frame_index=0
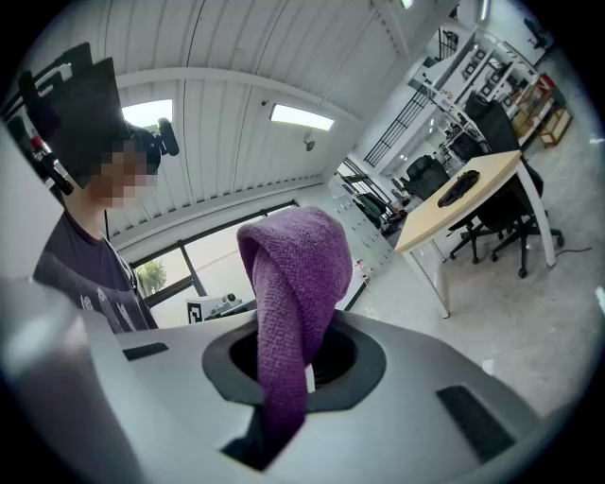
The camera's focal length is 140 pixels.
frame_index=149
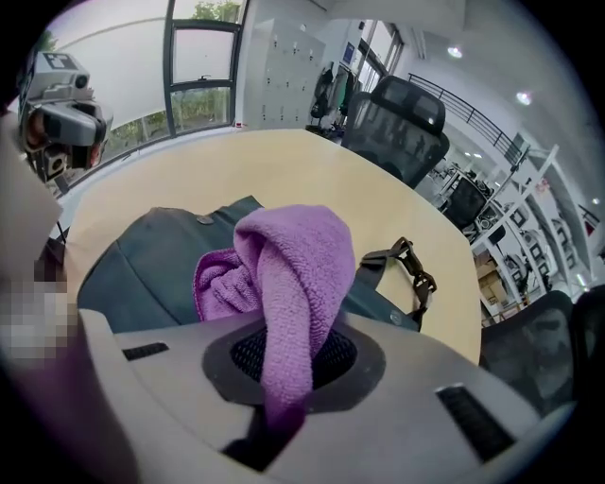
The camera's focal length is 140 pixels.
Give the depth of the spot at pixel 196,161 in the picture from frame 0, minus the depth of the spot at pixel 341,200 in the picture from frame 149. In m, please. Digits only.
1.19
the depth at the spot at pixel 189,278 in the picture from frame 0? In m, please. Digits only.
1.88
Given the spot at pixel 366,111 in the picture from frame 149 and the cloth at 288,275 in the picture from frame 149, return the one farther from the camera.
spot at pixel 366,111 in the picture from frame 149
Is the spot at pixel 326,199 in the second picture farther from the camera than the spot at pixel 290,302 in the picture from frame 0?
Yes
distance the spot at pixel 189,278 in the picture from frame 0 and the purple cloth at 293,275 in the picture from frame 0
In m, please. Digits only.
2.60
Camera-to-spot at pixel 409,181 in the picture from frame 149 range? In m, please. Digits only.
0.58
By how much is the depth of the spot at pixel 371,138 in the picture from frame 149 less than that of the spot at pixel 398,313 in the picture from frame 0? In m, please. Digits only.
0.84
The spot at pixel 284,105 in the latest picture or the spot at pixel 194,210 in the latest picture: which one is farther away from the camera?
spot at pixel 284,105 in the latest picture
